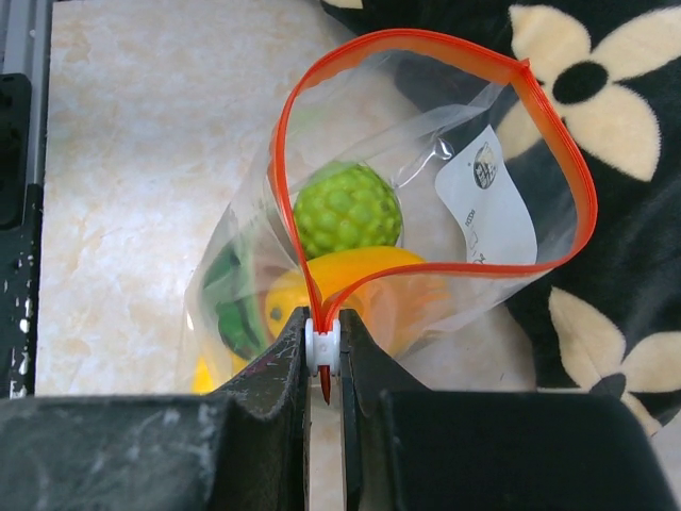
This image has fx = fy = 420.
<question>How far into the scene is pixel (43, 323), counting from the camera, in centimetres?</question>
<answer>33.8 cm</answer>
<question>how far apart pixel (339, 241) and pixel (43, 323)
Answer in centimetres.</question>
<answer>26.2 cm</answer>
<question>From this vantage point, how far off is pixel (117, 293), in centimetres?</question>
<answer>35.5 cm</answer>
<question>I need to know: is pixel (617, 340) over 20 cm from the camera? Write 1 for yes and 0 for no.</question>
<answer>1</answer>
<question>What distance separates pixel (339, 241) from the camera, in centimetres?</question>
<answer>26.8 cm</answer>
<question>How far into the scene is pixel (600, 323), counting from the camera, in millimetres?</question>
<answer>271 mm</answer>
